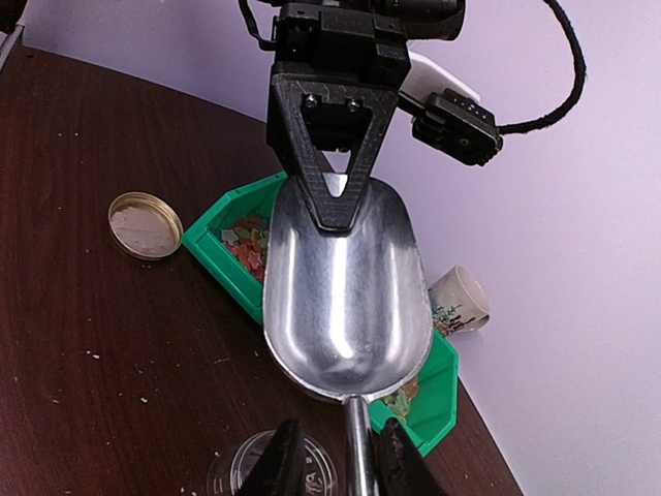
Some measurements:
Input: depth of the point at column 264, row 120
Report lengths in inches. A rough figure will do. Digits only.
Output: 31
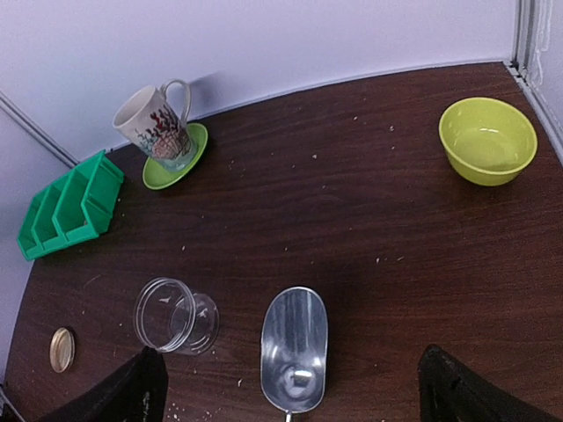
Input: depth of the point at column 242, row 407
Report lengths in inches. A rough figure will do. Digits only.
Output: 10
